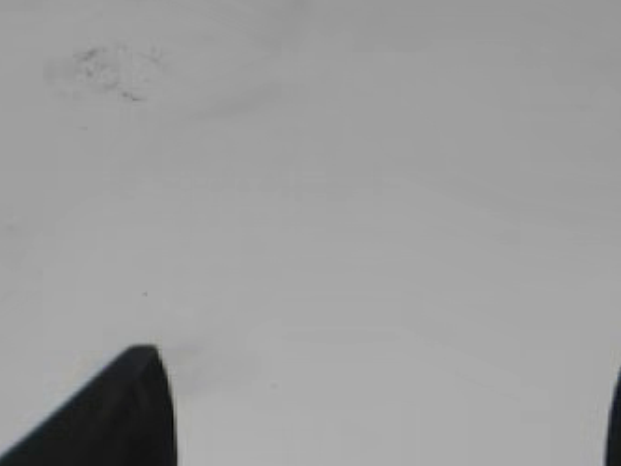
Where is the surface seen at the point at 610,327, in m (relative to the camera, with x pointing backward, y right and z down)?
(-0.369, 0.124, 0.039)

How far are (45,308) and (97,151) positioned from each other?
0.291 ft

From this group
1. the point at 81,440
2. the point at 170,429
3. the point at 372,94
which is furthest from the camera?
the point at 372,94

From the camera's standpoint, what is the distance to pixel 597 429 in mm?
343

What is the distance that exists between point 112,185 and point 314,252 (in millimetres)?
104

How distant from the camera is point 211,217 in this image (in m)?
0.42

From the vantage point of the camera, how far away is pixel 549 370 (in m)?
0.36

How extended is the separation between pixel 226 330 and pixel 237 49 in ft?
0.57

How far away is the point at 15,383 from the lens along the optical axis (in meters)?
0.38

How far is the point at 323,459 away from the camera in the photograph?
13.71 inches

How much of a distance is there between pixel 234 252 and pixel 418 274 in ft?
0.27

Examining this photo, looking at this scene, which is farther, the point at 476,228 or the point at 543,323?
the point at 476,228

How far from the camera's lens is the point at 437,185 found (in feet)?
1.39

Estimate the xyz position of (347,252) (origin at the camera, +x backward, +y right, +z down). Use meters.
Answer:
(-0.404, 0.016, 0.009)

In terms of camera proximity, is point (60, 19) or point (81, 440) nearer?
point (81, 440)

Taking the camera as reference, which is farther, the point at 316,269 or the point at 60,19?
the point at 60,19

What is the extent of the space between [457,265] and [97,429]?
310mm

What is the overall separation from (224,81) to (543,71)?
0.538ft

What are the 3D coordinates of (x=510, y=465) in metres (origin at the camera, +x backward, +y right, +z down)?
(-0.339, 0.075, 0.087)

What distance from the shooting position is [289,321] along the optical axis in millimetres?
386

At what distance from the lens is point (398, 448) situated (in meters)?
0.35

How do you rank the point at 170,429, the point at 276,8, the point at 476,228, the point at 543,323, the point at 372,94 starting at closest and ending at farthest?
the point at 170,429
the point at 543,323
the point at 476,228
the point at 372,94
the point at 276,8

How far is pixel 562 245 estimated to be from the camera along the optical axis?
1.299 ft
